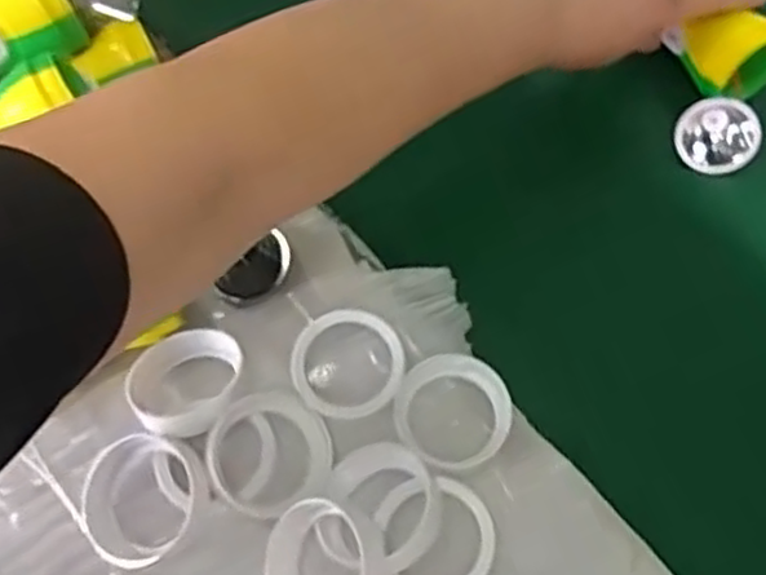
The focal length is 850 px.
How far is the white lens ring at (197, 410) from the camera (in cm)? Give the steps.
Edge pixels: (125, 378), (241, 377)
Physical size: about 5.3 cm
Apparent size = sqrt((241 - 125)^2 + (378 - 377)^2) = 116 px
Depth = focal length * physical size / apparent size = 850 * 5.3 / 116 = 38.8 cm
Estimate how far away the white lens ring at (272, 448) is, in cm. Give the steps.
Edge pixels: (205, 455), (333, 455)
Physical size: about 5.7 cm
Apparent size = 333 - 205 = 128 px
Depth = focal length * physical size / apparent size = 850 * 5.7 / 128 = 37.9 cm
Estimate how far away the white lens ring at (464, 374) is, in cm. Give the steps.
Edge pixels: (393, 412), (514, 412)
Physical size: about 5.6 cm
Apparent size = 514 - 393 = 121 px
Depth = focal length * physical size / apparent size = 850 * 5.6 / 121 = 39.3 cm
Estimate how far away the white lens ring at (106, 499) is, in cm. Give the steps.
Edge pixels: (141, 432), (141, 569)
Physical size: about 5.9 cm
Apparent size = 569 - 432 = 137 px
Depth = focal length * physical size / apparent size = 850 * 5.9 / 137 = 36.6 cm
